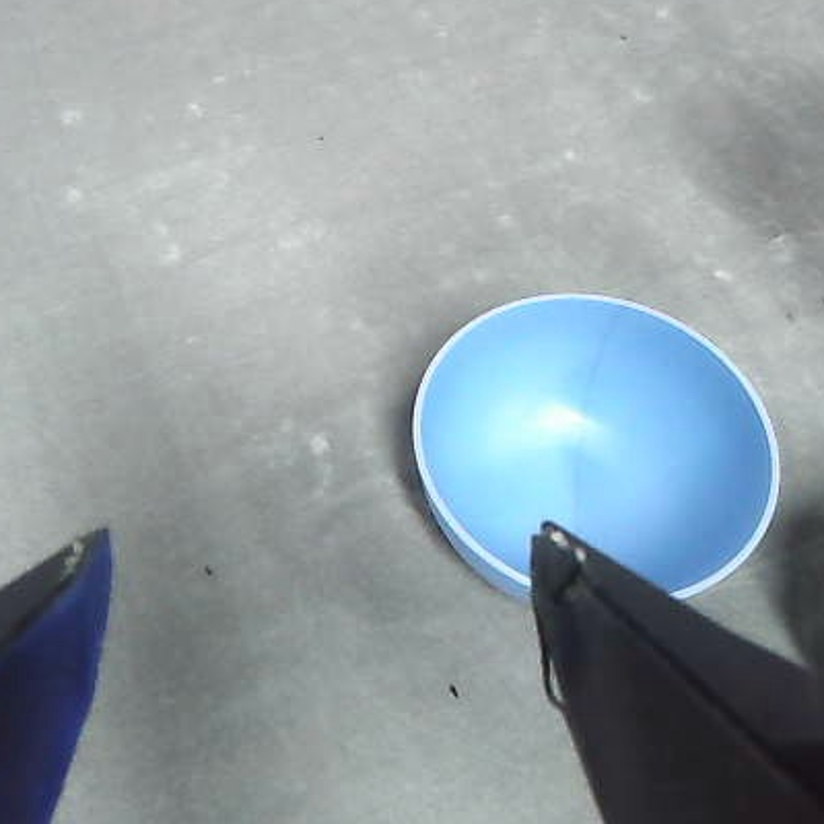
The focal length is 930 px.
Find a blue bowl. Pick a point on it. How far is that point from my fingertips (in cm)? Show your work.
Where the fingertips would meet: at (322, 556), depth ≈ 13.3 cm
Blue bowl: at (584, 413), depth ≈ 46.5 cm
Forward = object depth - fingertip depth = 46.5 - 13.3 = 33.2 cm
Right of the fingertips ≈ 13.0 cm
Down from the fingertips ≈ -0.5 cm
Straight-line distance = sqrt(forward^2 + right^2 + down^2) = sqrt(33.2^2 + 13.0^2 + (-0.5)^2) = 35.7 cm
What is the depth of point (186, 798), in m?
0.390
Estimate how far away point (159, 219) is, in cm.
57.6
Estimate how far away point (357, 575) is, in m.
0.441
